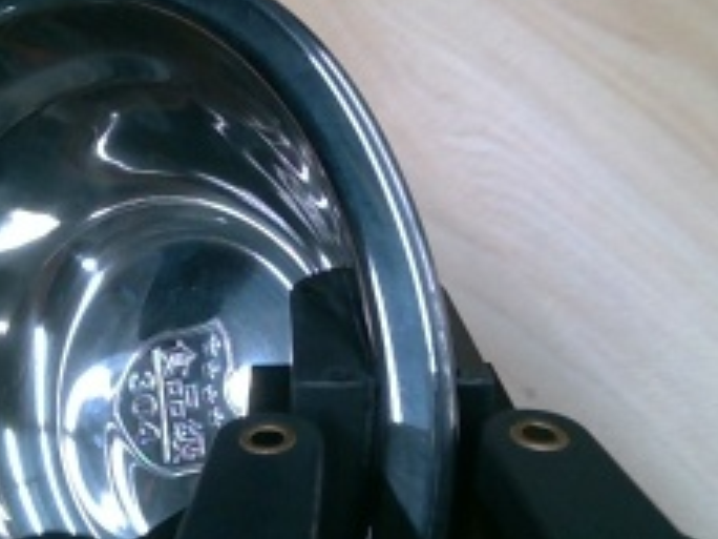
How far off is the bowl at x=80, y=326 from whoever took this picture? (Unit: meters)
0.169 meters, roughly.
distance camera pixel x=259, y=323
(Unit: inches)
About 6.1 inches.
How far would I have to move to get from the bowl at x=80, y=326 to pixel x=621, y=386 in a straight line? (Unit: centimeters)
Approximately 16.1 centimeters.
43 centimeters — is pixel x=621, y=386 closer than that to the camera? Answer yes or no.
yes
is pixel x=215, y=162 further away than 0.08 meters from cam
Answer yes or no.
yes
